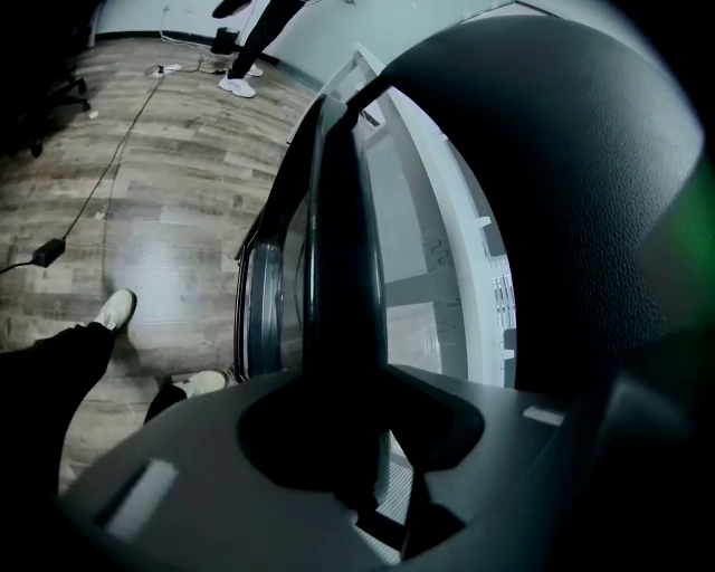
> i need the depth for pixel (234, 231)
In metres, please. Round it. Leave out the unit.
0.64
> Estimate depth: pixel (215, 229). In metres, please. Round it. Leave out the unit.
0.58
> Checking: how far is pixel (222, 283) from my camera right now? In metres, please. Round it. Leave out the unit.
0.58
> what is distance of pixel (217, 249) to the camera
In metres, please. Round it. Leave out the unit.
0.58
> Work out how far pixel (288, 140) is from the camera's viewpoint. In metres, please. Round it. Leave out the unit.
0.89
